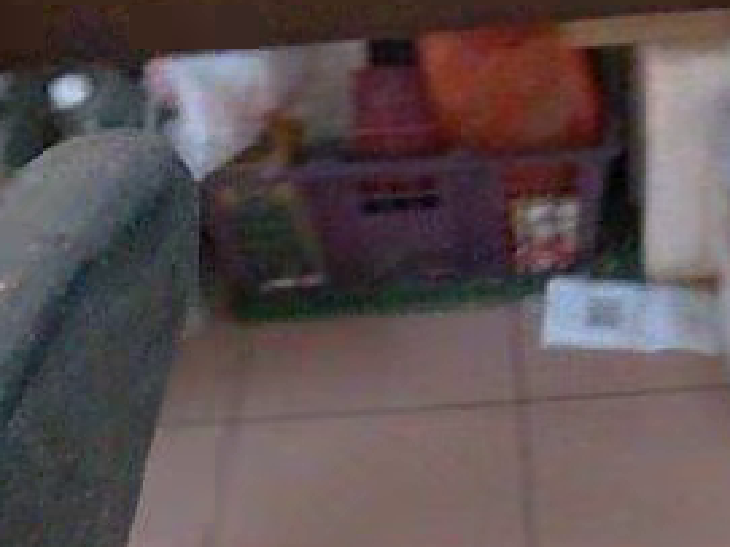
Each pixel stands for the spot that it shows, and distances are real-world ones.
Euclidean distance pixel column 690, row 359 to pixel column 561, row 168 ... 23.0 cm
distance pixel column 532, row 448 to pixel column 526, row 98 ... 32.4 cm
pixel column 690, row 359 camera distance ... 107.3 cm
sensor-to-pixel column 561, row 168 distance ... 104.3 cm
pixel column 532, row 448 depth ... 102.9 cm
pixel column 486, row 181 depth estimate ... 106.2 cm
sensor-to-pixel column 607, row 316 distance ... 110.5 cm
